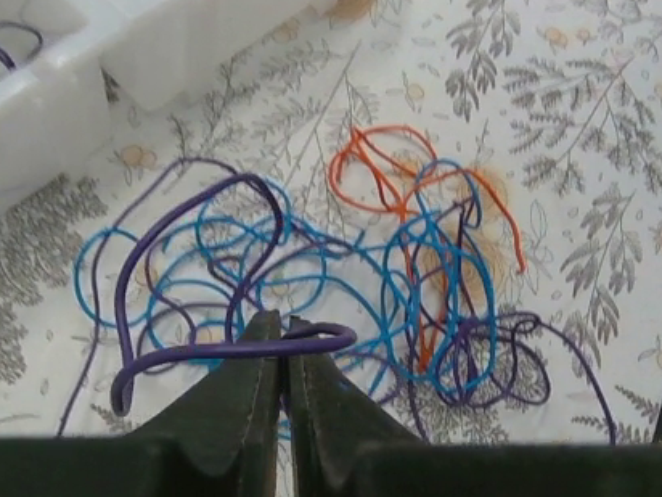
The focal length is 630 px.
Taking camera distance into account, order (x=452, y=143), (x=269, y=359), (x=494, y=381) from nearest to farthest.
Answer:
(x=269, y=359) → (x=494, y=381) → (x=452, y=143)

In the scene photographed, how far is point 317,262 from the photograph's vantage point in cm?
28.7

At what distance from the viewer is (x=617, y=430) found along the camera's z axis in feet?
0.937

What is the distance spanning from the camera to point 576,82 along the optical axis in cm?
36.1

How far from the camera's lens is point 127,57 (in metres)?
0.240

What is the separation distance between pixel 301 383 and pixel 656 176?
0.310 metres

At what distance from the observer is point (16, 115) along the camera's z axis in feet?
0.693

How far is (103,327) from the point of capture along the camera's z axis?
0.846 ft

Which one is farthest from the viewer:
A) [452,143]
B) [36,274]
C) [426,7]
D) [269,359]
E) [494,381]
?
[426,7]

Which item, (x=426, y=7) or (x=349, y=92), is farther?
(x=426, y=7)

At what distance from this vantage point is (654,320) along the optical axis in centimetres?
31.1

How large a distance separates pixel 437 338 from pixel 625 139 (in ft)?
0.541

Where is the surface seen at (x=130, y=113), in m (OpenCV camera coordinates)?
(-0.097, -0.065, 0.299)

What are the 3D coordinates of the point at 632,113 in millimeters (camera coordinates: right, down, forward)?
(167, -75, 360)

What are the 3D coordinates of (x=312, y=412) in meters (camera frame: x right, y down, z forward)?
(-0.003, 0.023, 0.087)

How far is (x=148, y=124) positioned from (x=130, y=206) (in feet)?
0.146

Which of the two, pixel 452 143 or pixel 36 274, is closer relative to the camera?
pixel 36 274

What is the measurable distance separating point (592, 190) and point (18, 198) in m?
0.280

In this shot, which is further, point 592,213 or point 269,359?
point 592,213

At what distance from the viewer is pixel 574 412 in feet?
0.934

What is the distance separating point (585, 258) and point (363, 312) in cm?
11.8

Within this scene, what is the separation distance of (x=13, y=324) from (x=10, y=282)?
0.061 ft

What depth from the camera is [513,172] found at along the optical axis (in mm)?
329
